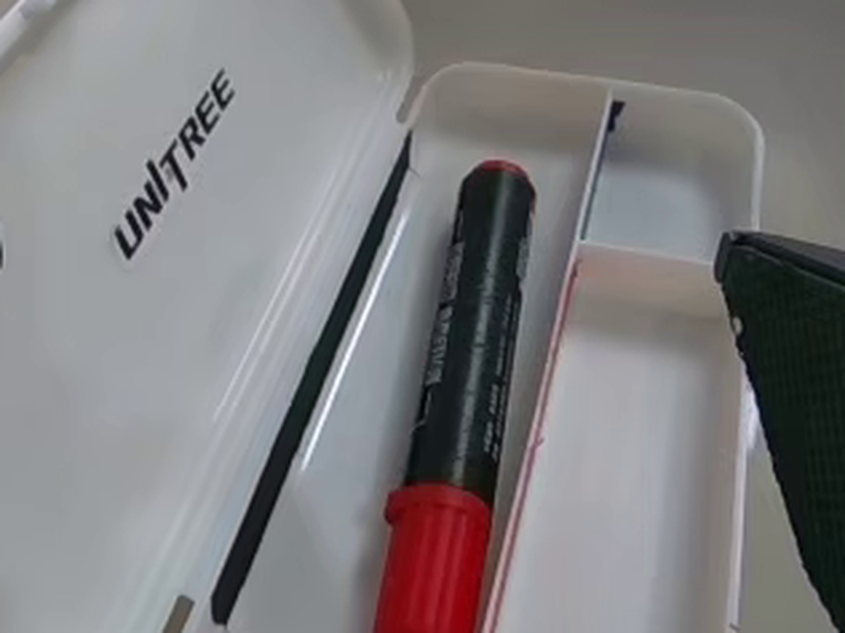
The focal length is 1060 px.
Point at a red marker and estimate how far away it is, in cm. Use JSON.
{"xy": [450, 415], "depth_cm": 20.7}
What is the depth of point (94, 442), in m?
0.183
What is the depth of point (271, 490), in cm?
20.9
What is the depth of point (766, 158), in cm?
26.8
